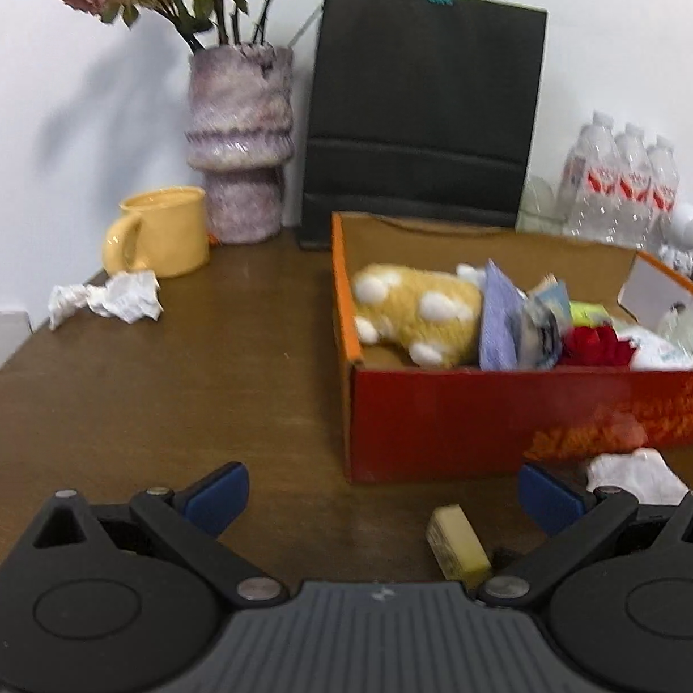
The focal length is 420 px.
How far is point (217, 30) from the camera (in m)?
0.330
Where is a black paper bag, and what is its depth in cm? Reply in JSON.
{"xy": [421, 118], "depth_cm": 41.0}
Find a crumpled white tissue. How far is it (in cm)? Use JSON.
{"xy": [636, 475], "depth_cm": 17.7}
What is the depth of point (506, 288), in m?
0.272
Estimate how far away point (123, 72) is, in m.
0.419
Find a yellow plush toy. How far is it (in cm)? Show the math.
Location: (415, 316)
Edge pixels: (406, 355), (420, 270)
Size in the image = √((420 − 406)² + (355 − 270)²) = 86 px
Actual size ≈ 5.9 cm
Depth = focal length × actual size ÷ size in the image = 420 × 5.9 ÷ 86 = 28.8 cm
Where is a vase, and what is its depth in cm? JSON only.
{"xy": [239, 140], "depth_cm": 39.8}
